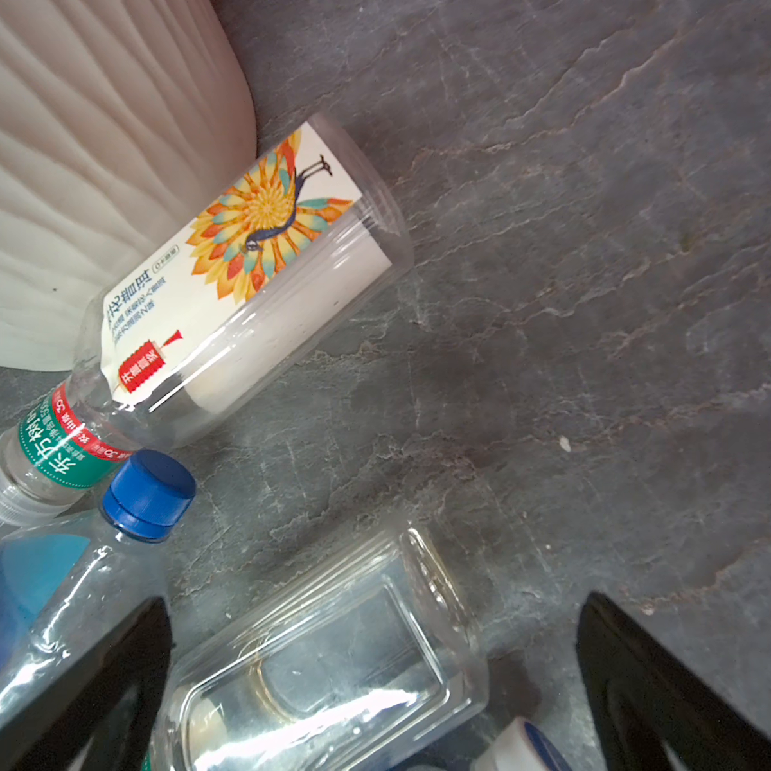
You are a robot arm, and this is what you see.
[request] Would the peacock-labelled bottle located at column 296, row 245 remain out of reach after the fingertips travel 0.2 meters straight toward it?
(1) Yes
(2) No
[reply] (2)
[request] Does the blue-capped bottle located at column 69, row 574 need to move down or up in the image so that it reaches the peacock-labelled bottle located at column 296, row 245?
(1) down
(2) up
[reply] (2)
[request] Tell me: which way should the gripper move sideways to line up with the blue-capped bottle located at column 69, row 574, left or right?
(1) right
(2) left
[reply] (2)
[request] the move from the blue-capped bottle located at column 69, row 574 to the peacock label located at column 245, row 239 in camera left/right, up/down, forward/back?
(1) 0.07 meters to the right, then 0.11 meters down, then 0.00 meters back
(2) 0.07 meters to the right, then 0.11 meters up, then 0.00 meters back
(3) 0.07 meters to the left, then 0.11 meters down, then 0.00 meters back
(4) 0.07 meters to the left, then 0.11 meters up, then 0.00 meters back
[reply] (2)
